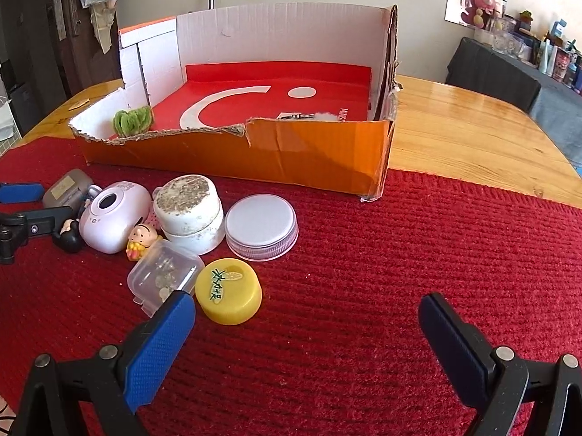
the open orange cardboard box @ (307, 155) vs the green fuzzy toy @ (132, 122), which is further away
the green fuzzy toy

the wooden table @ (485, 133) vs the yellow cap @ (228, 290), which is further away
the wooden table

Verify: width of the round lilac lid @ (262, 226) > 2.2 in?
no

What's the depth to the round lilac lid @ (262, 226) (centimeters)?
about 12.8 cm

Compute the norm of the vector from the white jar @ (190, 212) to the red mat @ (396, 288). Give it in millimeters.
about 96 mm

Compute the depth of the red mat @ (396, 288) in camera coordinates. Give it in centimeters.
about 11.5 cm

